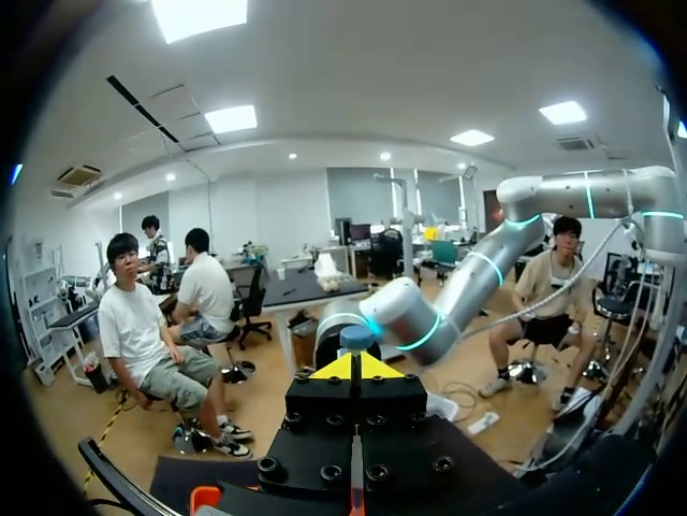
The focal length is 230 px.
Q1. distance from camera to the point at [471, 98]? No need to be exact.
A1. 188 centimetres.

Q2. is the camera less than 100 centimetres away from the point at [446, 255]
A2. No.

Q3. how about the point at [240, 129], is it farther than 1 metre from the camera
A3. Yes.

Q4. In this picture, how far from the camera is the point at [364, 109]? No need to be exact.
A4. 234 centimetres.

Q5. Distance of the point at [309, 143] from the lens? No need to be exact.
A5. 314 centimetres.

